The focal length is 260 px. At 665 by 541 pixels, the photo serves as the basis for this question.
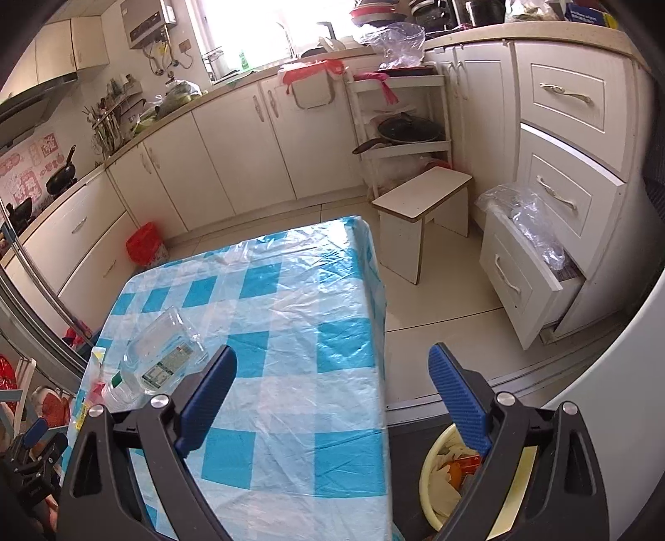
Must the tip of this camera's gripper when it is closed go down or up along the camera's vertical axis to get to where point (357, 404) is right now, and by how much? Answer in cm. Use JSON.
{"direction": "down", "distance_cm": 6.5}

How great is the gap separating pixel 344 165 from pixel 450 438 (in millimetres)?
1171

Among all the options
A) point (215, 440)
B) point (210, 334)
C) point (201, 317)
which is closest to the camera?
point (215, 440)

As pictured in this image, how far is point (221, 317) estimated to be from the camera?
0.994ft

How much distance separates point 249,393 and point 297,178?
3.839 feet

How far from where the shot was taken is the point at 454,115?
733mm

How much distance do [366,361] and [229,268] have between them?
25.8cm

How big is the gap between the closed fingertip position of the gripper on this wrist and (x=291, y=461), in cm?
11.9

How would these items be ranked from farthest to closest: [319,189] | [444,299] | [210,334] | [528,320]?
1. [319,189]
2. [444,299]
3. [528,320]
4. [210,334]

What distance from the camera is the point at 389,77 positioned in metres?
0.667

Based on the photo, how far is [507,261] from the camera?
1.711ft

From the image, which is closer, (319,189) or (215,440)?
(215,440)

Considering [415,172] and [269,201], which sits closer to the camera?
[415,172]

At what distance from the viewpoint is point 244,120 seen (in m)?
0.981

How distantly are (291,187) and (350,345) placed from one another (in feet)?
3.818

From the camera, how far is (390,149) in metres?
0.876

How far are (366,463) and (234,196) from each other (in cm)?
137.5

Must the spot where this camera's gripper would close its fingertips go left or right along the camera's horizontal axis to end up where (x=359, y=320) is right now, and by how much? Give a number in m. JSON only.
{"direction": "right", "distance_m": 0.026}

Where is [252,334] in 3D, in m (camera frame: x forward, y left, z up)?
(0.272, 0.089, -0.062)

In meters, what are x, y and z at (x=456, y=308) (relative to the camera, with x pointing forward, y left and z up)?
(0.709, -0.375, -0.088)

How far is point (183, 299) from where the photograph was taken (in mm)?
349

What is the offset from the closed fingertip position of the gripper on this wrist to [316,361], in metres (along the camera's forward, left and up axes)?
(0.102, 0.016, -0.040)

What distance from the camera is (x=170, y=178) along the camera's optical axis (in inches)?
44.96

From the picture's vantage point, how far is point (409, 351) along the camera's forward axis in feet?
2.158

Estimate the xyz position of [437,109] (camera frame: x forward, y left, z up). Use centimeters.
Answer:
(83.1, -43.7, 71.0)

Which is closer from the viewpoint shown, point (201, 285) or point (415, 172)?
point (201, 285)

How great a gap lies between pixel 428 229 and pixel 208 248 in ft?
3.764
